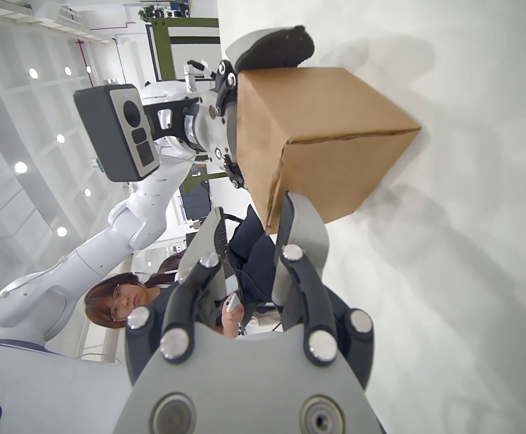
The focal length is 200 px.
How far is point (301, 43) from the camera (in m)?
0.118
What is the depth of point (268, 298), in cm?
78.9
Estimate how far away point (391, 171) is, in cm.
12.5
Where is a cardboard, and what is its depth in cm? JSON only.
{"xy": [317, 133], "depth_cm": 8.8}
